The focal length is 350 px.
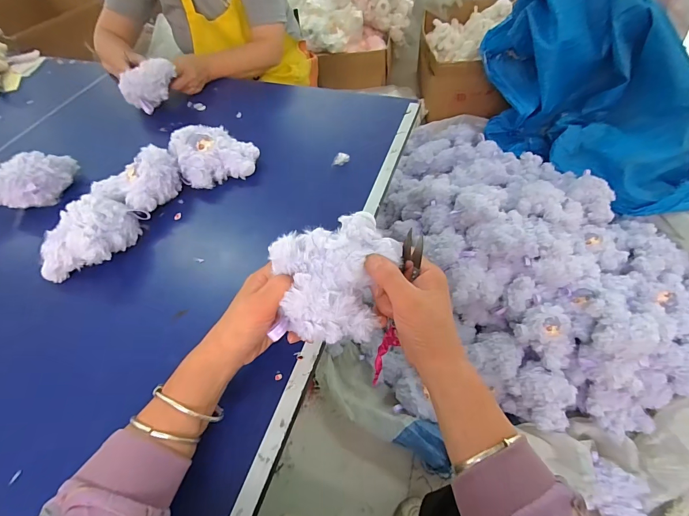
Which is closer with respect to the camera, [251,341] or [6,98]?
[251,341]

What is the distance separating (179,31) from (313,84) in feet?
1.209

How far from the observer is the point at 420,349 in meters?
0.309

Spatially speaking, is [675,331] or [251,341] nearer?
[251,341]

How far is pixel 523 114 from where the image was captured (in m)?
1.121

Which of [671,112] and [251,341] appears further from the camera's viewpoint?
[671,112]

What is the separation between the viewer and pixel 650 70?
1.003 meters

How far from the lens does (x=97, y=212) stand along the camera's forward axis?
0.459 metres

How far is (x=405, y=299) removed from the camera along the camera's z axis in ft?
0.993

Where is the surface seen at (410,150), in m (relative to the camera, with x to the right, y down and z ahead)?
(0.238, -0.384, 1.243)

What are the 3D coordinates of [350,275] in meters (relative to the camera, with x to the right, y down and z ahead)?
(0.006, 0.016, 0.320)

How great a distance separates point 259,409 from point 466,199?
71.1 centimetres

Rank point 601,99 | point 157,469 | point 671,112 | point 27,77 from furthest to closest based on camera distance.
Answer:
point 601,99
point 671,112
point 27,77
point 157,469

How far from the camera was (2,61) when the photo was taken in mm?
862

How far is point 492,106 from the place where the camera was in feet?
4.222

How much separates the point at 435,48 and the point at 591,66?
24.49 inches

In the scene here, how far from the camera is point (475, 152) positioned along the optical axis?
1.132 meters

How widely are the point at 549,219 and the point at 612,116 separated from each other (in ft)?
1.783

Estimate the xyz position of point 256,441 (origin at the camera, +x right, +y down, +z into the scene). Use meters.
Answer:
(-0.087, 0.184, 0.347)

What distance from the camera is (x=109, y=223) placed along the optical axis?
1.504 ft

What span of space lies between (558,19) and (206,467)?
1304 mm

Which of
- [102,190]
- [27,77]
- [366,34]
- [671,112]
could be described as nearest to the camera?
[102,190]

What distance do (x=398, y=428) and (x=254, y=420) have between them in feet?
1.568
